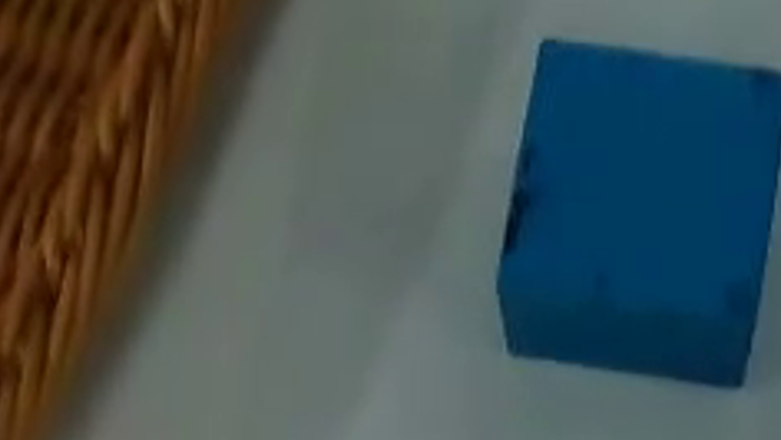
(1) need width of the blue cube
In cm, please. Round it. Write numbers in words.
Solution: five centimetres
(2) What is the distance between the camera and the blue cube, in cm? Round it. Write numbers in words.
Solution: thirty-seven centimetres
